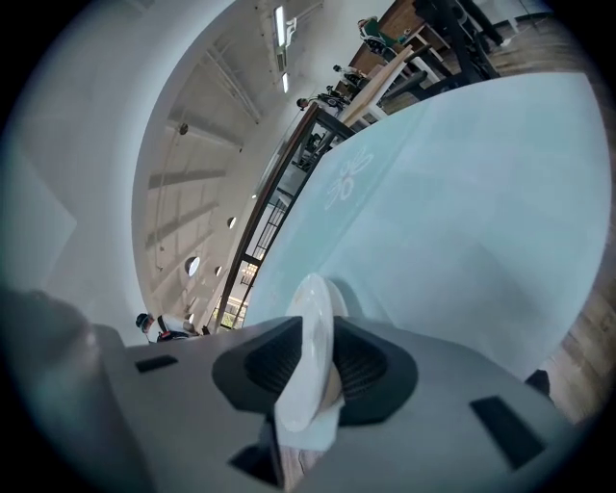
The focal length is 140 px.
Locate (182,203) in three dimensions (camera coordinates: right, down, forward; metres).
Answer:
(-4.068, -1.297, 3.469)

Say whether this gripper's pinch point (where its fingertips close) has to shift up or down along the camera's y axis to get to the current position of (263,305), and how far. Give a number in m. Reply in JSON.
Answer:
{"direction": "down", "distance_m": 0.139}

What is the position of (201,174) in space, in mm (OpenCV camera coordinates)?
(-3684, -2321, 3763)

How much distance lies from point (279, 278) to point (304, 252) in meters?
0.138

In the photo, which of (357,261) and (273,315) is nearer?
(357,261)

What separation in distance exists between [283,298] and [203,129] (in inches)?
186.12

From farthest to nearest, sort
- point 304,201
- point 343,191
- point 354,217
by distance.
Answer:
point 304,201 > point 343,191 > point 354,217

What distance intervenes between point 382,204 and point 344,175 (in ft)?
0.610

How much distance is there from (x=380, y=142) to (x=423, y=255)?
0.722ft

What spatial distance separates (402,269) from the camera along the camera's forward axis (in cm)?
9.5

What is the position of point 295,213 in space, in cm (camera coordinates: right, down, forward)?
(-8.5, -15.1, 66.2)

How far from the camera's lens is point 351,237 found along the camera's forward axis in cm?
17.3

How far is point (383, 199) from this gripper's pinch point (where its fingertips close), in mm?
138

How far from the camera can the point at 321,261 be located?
21.5 centimetres

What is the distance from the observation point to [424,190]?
3.94 inches

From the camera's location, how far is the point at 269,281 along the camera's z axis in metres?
0.510

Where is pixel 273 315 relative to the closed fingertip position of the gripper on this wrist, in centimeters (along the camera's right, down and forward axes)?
(-8.2, 10.1, 19.0)

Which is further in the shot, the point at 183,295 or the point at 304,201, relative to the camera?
the point at 183,295

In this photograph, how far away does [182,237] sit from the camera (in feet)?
13.266

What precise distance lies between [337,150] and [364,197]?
42.9 centimetres

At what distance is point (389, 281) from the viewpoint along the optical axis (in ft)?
0.331

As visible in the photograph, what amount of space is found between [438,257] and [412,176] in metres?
0.089

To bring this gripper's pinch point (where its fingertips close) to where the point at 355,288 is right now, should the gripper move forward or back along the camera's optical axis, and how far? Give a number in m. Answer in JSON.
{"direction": "forward", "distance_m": 0.023}

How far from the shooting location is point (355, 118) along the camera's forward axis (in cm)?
83.4

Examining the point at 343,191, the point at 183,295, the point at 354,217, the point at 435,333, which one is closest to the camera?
the point at 435,333

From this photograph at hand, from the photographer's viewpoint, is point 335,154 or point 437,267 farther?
point 335,154

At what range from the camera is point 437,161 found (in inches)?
3.71
